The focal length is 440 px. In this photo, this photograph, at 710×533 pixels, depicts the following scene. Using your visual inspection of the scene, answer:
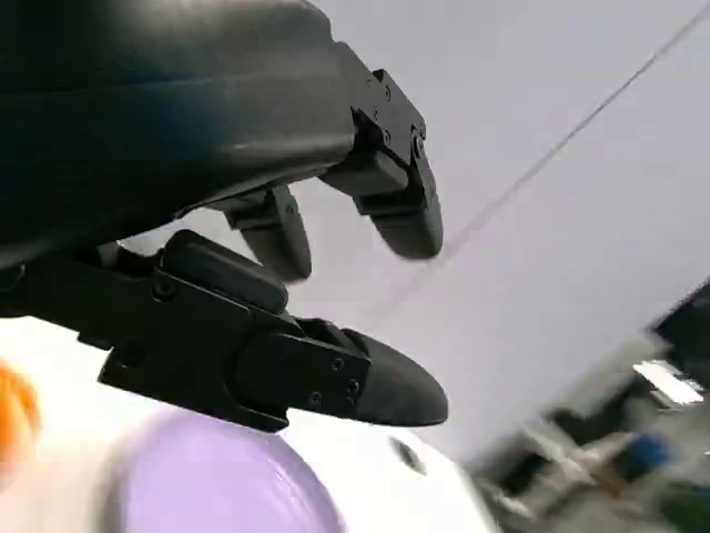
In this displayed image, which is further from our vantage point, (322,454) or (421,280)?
(421,280)

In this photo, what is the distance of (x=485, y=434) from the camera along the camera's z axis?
28.74 inches

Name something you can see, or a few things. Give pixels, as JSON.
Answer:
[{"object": "blurred plate", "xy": [212, 478]}]

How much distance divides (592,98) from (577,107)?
2.0 cm

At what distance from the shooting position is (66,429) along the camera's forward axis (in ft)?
0.854

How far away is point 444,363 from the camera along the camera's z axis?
26.56 inches

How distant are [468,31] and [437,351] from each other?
43.2 centimetres

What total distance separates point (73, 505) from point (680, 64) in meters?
0.726

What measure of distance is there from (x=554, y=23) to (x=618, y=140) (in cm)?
17.7

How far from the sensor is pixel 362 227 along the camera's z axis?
1.934 ft

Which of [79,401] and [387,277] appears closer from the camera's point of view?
[79,401]

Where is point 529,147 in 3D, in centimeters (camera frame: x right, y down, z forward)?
(21.5, -15.5, 55.6)

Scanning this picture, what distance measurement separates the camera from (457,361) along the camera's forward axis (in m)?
0.674

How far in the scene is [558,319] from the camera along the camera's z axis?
26.10 inches

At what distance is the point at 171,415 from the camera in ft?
1.066

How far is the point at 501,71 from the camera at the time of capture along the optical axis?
50.6 cm

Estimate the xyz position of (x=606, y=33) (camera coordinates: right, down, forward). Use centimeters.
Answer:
(28.4, -27.2, 50.0)

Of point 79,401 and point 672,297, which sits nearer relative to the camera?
point 79,401
